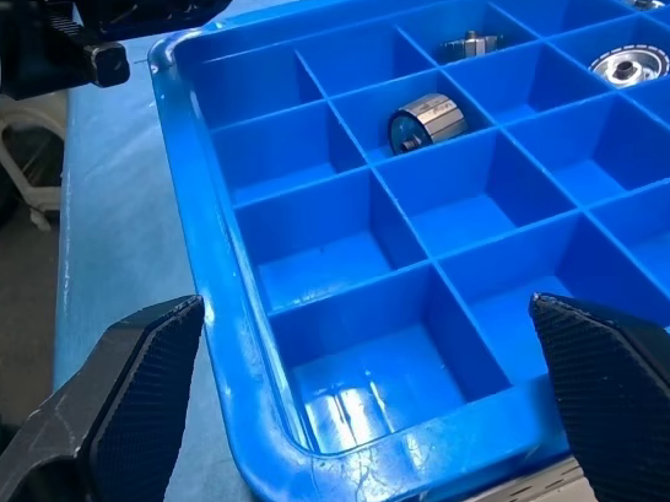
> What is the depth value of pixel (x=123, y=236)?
259mm
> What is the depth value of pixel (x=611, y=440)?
78mm
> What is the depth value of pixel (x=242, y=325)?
119mm
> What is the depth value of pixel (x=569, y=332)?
91mm
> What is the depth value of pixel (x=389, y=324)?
180mm
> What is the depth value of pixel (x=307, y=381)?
176mm
